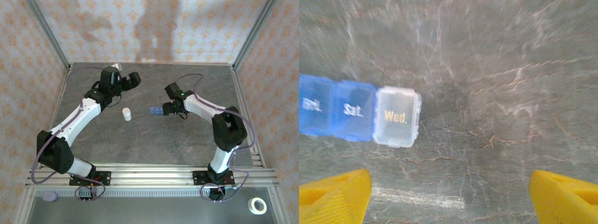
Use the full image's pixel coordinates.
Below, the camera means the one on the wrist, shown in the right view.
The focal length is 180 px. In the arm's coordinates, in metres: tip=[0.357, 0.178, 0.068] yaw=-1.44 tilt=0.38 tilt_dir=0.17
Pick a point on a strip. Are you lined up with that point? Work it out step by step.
Strip: at (359, 112)
Going straight down, the gripper lands at: (452, 148)
Gap right in the image ~ -0.062 m
Gap up in the image ~ 0.032 m
Image right, in the arm's axes = (cos(yaw), sin(yaw)) = (cos(-1.44), sin(-1.44)) = (0.130, -0.991)
Image up, in the arm's axes = (-sin(yaw), cos(yaw)) = (0.991, 0.130)
Move = gap right * image right + gap up * image up = -0.062 * (0.130, -0.991) + 0.032 * (0.991, 0.130) = (0.024, 0.066) m
New position = tip + move = (0.357, 0.178) + (0.024, 0.066) = (0.381, 0.244) m
Length of the move = sqrt(0.024**2 + 0.066**2) = 0.070 m
Lined up (within 0.02 m)? 0.070 >= 0.02, so no
